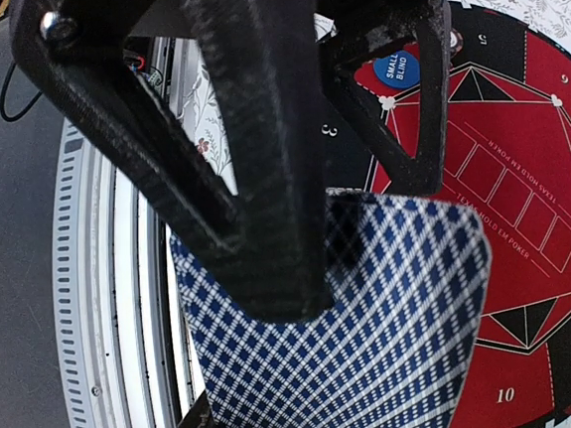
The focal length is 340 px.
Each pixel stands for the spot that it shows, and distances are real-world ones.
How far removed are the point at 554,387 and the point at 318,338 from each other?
34.4 centimetres

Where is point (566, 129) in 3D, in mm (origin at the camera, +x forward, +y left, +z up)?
(272, -305, 94)

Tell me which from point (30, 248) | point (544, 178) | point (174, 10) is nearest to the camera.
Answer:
point (174, 10)

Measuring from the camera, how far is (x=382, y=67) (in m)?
0.30

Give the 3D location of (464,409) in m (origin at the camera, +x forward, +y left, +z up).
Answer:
(0.238, -0.159, -0.175)

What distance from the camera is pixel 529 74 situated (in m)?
0.29

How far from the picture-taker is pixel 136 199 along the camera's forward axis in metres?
0.31

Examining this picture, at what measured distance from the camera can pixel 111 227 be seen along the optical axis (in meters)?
0.31

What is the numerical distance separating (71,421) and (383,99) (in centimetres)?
46.9

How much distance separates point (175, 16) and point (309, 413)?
102mm

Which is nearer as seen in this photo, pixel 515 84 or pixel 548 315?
pixel 548 315

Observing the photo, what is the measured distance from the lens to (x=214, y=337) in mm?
61

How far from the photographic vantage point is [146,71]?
0.32 meters

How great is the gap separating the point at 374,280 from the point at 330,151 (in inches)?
9.92

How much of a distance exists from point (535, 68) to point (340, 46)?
327 mm

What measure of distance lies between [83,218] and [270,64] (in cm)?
34.6

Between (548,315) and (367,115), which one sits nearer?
(367,115)

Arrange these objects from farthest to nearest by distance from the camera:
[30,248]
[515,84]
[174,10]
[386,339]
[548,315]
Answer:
[30,248], [515,84], [548,315], [174,10], [386,339]

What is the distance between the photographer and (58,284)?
0.986 feet

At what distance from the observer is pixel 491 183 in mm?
273

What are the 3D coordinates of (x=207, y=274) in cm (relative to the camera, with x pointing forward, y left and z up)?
(6.0, 1.4, -1.1)

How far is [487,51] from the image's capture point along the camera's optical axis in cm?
29.8
